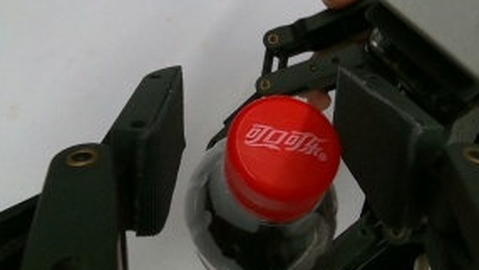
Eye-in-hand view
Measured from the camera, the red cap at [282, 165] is 0.09 meters away.
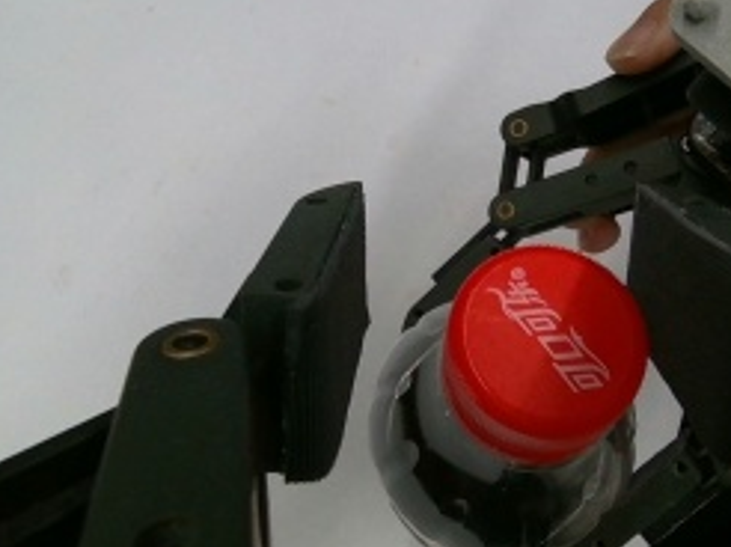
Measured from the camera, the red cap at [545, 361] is 0.10 meters away.
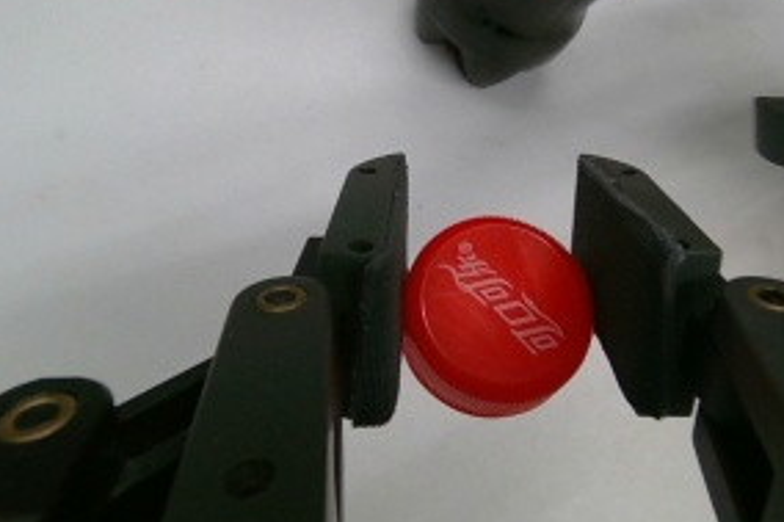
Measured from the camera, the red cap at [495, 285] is 0.09 meters away.
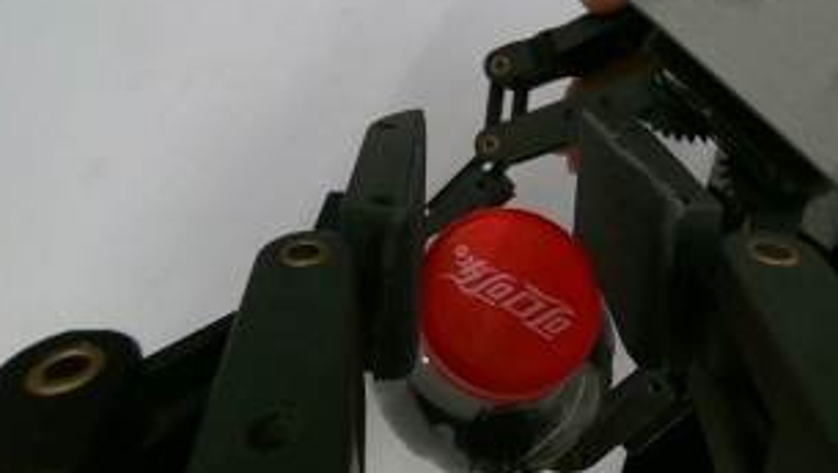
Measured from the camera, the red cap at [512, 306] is 0.09 meters away.
